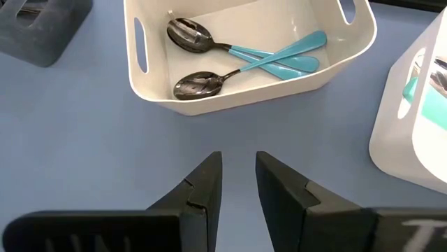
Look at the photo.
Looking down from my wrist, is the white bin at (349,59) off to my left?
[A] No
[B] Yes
[A]
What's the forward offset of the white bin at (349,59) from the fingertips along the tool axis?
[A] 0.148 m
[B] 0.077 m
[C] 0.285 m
[B]
